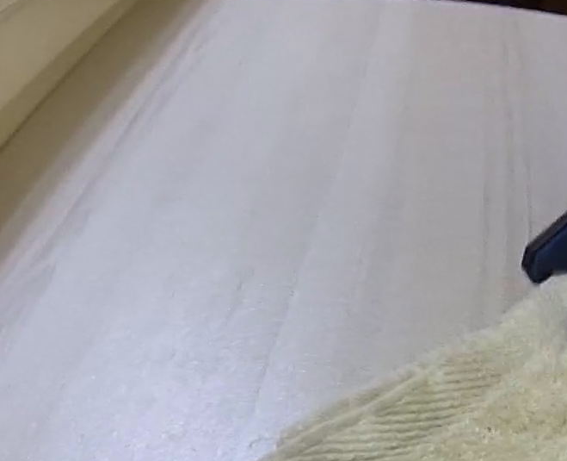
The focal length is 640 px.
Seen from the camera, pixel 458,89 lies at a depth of 0.326 m.
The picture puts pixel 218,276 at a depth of 0.241 m.
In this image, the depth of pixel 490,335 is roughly 0.191 m.
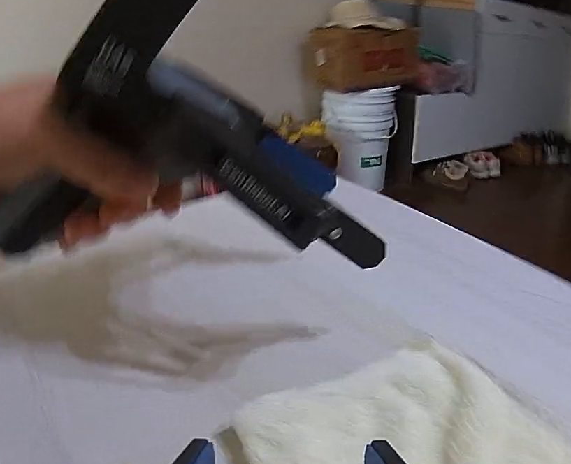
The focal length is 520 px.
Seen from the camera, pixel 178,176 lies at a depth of 0.227 m.
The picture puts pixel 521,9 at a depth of 2.361 m.
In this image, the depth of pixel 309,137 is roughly 1.993 m.
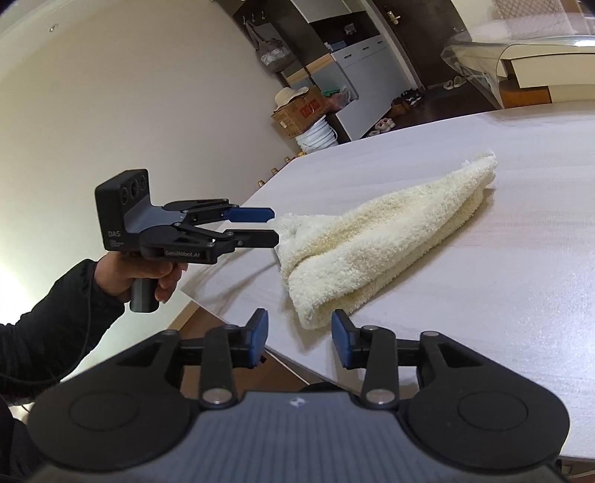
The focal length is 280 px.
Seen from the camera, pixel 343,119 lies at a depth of 2.101 m.
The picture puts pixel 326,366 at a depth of 0.150 m.
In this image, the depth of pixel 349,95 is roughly 2.148 m.
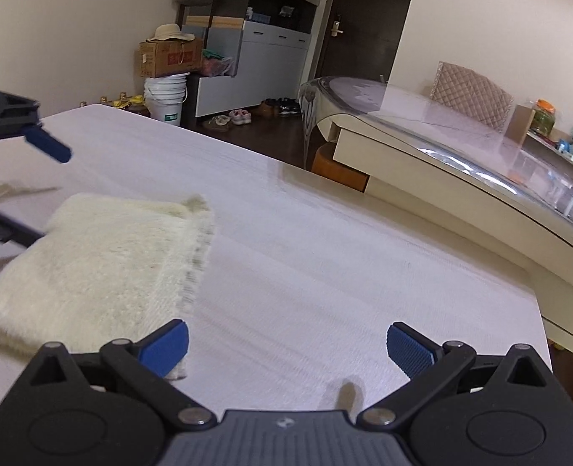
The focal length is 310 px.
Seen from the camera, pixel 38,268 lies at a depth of 0.151 m.
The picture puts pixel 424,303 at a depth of 0.226 m.
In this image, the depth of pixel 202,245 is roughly 0.215 m.
